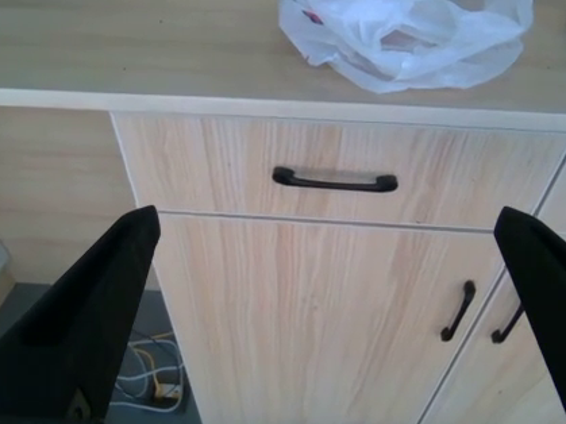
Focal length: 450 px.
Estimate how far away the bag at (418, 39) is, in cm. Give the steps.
Real size: about 21.1 cm
Opposite edges: (291, 39), (518, 39)
Size in pixels = 518 - 291 = 227 px
Depth = focal length * real size / size in pixels = 450 * 21.1 / 227 = 41.8 cm
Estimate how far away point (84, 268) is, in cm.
9.7
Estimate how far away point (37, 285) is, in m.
1.433
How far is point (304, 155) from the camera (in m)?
0.451
